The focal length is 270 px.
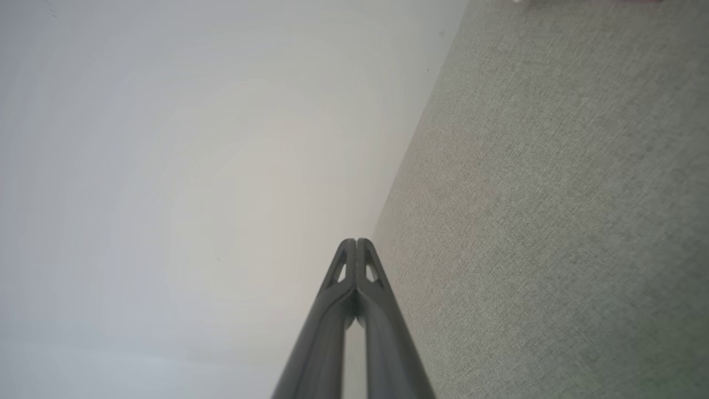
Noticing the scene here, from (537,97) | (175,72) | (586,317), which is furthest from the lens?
(175,72)

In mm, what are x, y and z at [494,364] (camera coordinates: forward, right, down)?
(165, 86, 102)

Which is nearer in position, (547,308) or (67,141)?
(547,308)

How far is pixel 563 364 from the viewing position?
12.8 centimetres

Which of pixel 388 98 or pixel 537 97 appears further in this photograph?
pixel 388 98

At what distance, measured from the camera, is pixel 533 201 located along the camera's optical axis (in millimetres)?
161

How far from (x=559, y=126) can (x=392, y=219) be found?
9.52 inches

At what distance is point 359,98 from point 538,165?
431 millimetres

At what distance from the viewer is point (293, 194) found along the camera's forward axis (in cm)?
61.0

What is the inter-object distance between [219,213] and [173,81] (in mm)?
281

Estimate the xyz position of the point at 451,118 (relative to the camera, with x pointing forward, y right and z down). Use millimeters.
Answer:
(275, 97, -80)

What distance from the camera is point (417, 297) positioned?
0.26 metres

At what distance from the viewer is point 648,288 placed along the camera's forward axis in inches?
4.05

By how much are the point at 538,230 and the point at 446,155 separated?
0.13 m

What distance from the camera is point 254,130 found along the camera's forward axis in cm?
54.3

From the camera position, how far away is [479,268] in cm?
19.1

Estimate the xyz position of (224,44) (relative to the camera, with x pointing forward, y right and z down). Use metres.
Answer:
(0.455, -0.219, -0.258)

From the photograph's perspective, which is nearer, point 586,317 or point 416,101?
point 586,317

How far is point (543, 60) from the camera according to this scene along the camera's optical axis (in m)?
0.18

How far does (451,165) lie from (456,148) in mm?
16

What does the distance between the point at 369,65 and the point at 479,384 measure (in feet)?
1.67

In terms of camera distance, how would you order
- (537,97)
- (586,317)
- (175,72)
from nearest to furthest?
(586,317), (537,97), (175,72)

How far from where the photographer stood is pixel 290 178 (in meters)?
0.60
